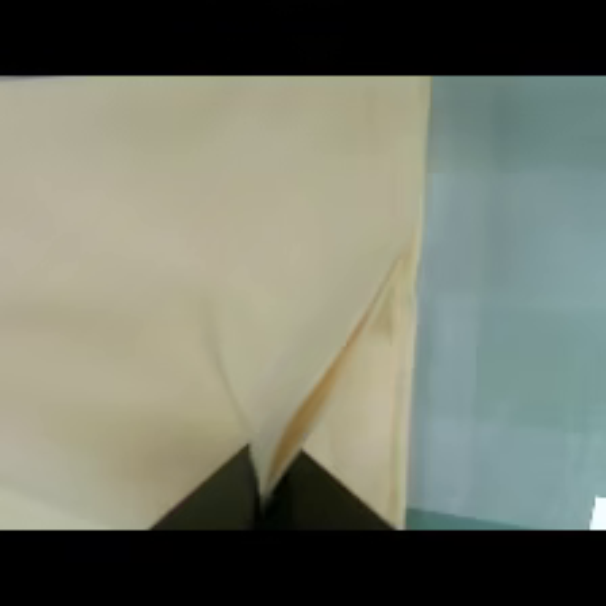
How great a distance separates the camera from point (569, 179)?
17.4cm

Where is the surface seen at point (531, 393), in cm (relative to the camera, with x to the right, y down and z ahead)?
(8.8, 1.9, 20.5)

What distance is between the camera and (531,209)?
180 millimetres

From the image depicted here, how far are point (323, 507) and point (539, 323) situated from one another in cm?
9.9

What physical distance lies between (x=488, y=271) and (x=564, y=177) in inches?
1.32

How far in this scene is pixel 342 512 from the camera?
0.14m

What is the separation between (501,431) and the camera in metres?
0.21

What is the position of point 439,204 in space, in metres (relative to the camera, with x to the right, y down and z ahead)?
(0.054, -0.041, 0.191)

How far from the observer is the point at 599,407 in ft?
0.65

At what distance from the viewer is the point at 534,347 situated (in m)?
0.20

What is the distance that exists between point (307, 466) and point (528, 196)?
0.329ft

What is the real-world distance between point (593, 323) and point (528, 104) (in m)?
0.07

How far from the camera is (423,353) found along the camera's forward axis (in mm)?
214

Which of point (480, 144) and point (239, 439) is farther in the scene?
point (239, 439)

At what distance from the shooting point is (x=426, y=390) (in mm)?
219

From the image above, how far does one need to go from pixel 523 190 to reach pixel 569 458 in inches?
3.64

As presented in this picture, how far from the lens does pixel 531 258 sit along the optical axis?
0.19 m

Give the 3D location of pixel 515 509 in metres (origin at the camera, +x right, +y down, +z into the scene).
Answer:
(0.090, 0.062, 0.222)

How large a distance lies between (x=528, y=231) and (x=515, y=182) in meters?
0.01
